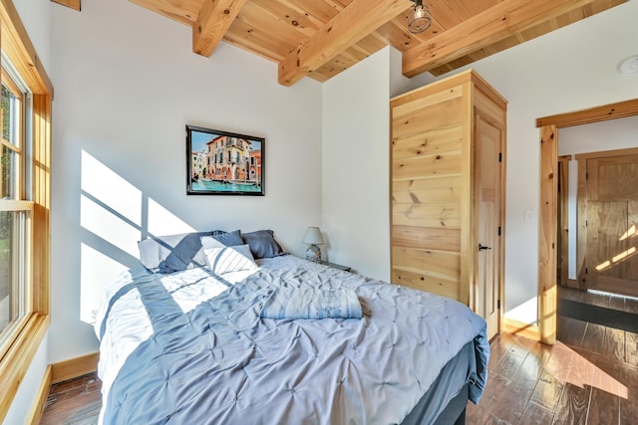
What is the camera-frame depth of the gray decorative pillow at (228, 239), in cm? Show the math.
Edge pixels: (212, 237), (241, 232)
Real size across the view ~ 25.5 cm
Size in pixels = sqrt((241 - 212)**2 + (237 - 232)**2) = 29 px
Focal length ~ 280 px
Distance from the camera = focal length * real size / size in pixels = 280 * 25.5 / 29 = 246.2 cm
